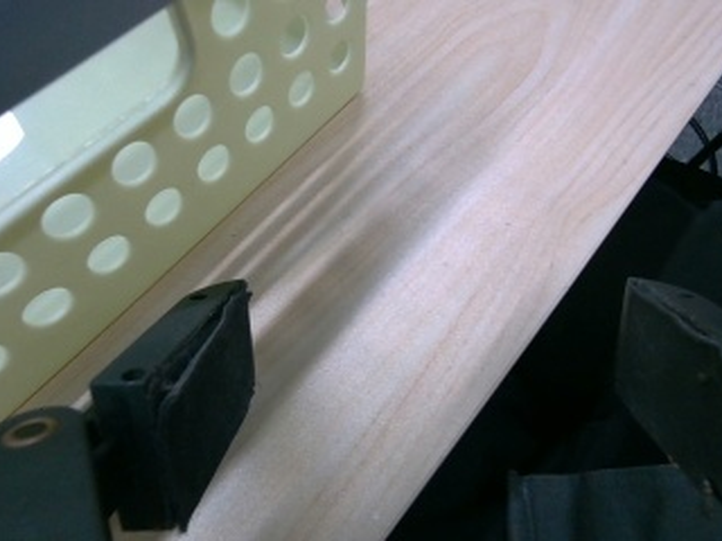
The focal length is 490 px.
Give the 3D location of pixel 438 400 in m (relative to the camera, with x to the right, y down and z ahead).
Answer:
(0.018, 0.030, 0.112)

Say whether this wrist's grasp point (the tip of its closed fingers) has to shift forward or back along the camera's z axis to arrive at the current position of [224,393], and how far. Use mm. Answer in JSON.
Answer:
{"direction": "back", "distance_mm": 29}

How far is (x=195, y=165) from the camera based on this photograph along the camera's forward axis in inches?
4.33

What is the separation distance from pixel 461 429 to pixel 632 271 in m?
0.176

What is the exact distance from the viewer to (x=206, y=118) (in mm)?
104

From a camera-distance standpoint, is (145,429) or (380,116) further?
(380,116)

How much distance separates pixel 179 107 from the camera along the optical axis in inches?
3.74

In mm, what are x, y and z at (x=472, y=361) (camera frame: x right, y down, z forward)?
(27, 22, 116)

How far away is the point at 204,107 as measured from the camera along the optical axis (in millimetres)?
100

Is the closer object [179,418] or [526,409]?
[179,418]

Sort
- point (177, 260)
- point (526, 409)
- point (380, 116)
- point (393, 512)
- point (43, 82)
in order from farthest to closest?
point (526, 409), point (380, 116), point (177, 260), point (393, 512), point (43, 82)

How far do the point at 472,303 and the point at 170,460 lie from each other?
80 mm

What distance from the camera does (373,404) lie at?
0.369 ft

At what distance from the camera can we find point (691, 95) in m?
0.150

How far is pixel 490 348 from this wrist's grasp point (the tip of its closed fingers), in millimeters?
18

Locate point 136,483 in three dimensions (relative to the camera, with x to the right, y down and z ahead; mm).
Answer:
(-29, 28, 66)

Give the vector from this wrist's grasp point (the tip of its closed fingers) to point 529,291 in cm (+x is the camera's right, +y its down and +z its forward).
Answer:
(2.5, -0.2, 1.1)

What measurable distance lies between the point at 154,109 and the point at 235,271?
4.8cm

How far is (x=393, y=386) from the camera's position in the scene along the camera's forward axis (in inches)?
4.49

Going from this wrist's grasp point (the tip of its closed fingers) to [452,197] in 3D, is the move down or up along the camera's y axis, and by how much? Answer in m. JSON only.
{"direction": "up", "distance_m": 0.028}

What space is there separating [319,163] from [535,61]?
0.266ft

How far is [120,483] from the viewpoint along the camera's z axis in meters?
0.066

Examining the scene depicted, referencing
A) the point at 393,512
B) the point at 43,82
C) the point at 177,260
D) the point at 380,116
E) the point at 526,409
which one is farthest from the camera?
the point at 526,409

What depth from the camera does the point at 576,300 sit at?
0.787ft

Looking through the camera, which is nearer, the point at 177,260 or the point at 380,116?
the point at 177,260

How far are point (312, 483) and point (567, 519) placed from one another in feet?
0.423
